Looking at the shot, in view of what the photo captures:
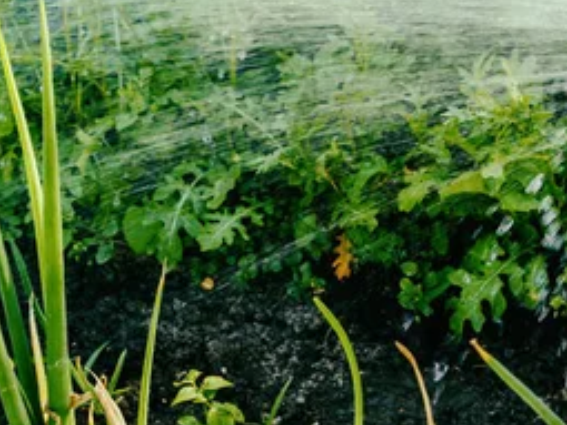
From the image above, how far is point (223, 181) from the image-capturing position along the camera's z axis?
8.64 feet

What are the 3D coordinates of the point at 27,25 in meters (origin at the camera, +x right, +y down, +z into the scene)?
(-0.51, -0.38, 3.03)

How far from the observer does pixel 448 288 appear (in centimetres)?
261

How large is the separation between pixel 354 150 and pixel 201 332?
1.39 feet

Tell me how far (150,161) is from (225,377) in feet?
1.52

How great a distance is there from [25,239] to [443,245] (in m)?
0.87

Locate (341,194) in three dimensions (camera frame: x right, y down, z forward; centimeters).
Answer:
(10, -3, 267)

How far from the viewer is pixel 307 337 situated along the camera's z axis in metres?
2.64

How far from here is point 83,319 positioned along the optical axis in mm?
2739

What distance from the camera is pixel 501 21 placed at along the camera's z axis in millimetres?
2726

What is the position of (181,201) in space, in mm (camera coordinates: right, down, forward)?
(-179, -20, 2625)

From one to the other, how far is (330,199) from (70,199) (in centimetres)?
47

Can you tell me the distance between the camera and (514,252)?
251 centimetres

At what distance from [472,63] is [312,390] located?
68cm

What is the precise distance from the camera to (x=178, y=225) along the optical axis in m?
2.65

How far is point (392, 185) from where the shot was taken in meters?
2.69

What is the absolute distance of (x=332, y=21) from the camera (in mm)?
2816

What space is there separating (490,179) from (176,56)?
0.71 meters
